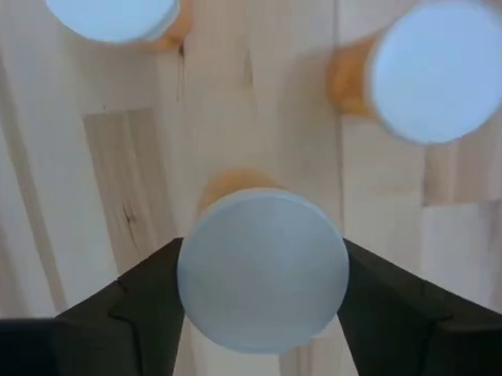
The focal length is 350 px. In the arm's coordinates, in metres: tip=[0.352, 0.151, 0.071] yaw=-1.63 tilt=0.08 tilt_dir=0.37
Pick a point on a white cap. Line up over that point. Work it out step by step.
White cap: at (263, 262)
Where the gripper would land: (259, 249)
Offset right in the picture ≈ 0.000 m
Offset up in the picture ≈ 0.008 m (measured parallel to the ground, though from here the point appears below the landing spot)
Picture right, in the arm's axes = (cos(yaw), sin(yaw)) = (cos(-1.63), sin(-1.63)) = (-0.059, -0.998)
Picture up, in the arm's axes = (-sin(yaw), cos(yaw)) = (0.998, -0.059)
Move = offset right × picture right + offset up × picture up = 0.000 × (-0.059, -0.998) + 0.008 × (0.998, -0.059) = (0.008, 0.000) m
New position = tip + move = (0.352, 0.151) + (0.008, 0.000) = (0.360, 0.151) m
Distance to move = √(0.008² + 0.000²) = 0.008 m
Lined up to begin with (within 0.02 m)? 0.008 < 0.02, so yes
